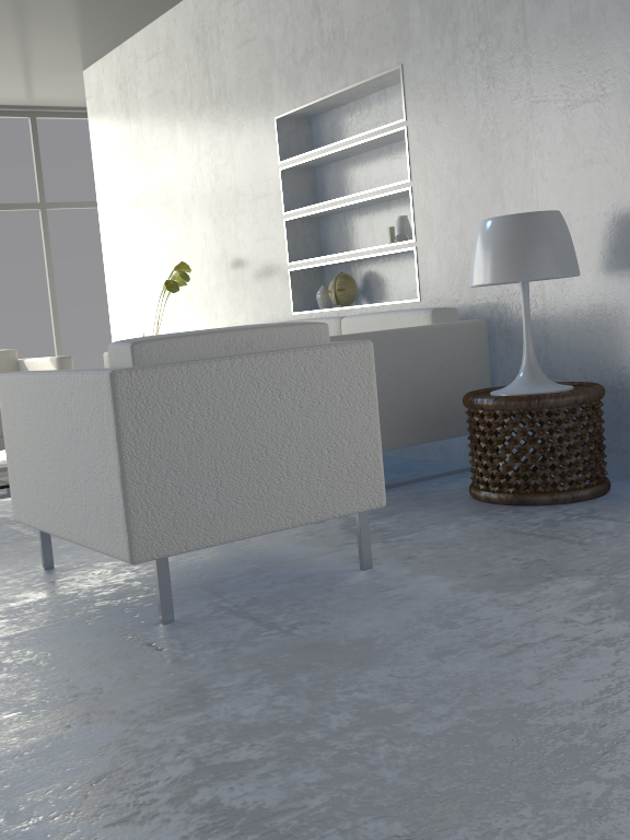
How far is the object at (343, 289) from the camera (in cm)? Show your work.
Edges: (343, 271), (343, 306)
True size ≈ 17.1 cm
Size in the image = 306 - 271 = 35 px
Focal length ≈ 970 px
Depth = focal length · true size / size in the image = 970 · 17.1 / 35 = 473.9 cm
